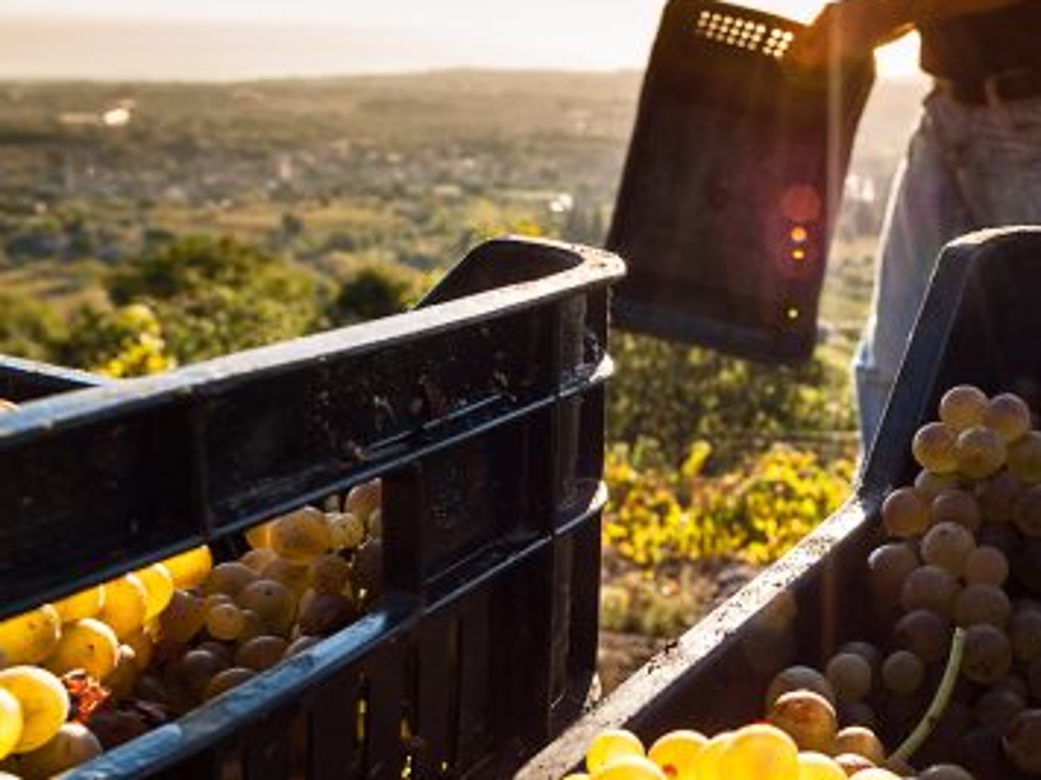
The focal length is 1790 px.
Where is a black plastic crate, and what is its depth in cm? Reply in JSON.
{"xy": [731, 183], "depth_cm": 241.3}
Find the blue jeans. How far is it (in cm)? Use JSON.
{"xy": [975, 197], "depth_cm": 226.7}
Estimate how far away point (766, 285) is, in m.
2.423
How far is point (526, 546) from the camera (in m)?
1.043
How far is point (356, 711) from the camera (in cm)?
94.0
